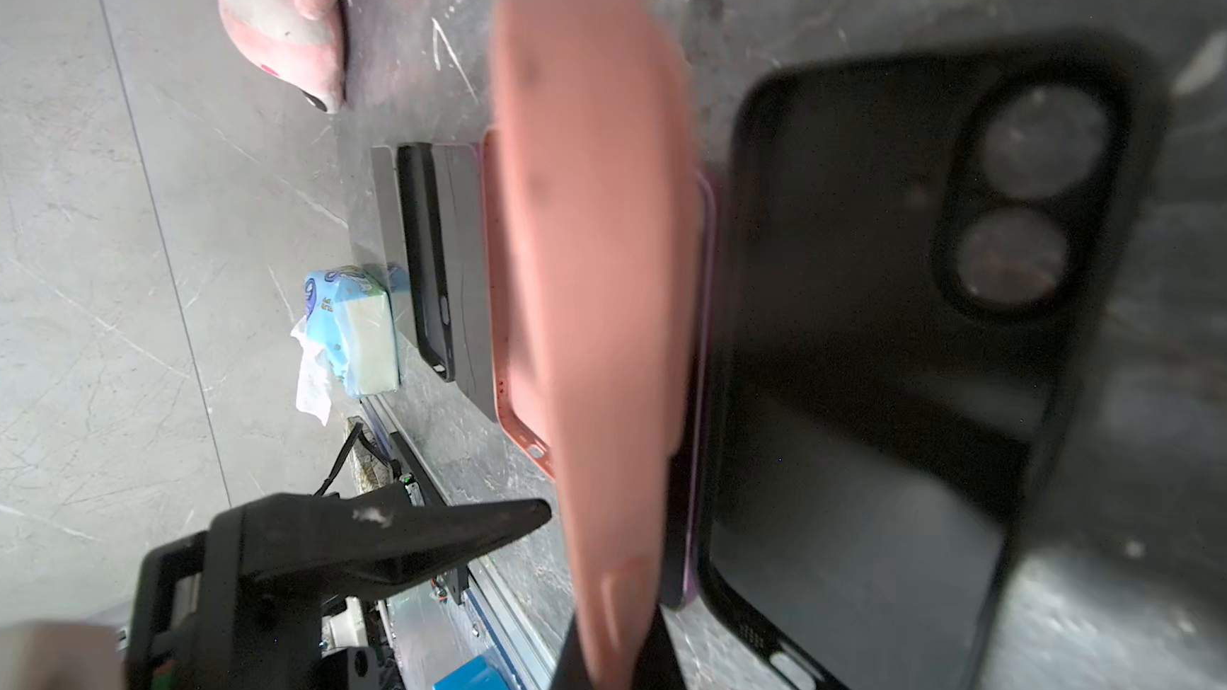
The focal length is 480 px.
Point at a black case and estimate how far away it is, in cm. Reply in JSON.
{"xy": [870, 132], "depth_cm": 10.1}
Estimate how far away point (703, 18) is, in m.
0.13
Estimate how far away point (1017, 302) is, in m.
0.09
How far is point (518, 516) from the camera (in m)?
0.17
